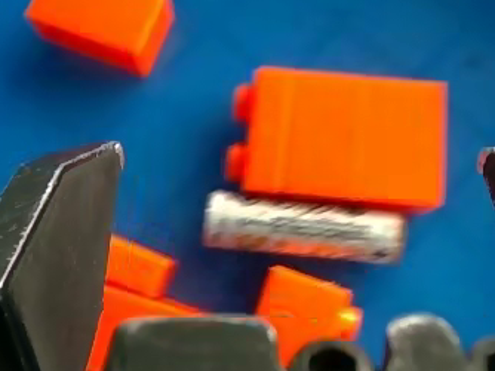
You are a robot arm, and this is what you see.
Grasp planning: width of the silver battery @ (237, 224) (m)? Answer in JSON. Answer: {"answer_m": 0.012}
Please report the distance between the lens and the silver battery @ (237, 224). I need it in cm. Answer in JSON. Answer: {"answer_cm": 14.3}
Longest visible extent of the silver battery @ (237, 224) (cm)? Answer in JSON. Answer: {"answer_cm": 4.9}
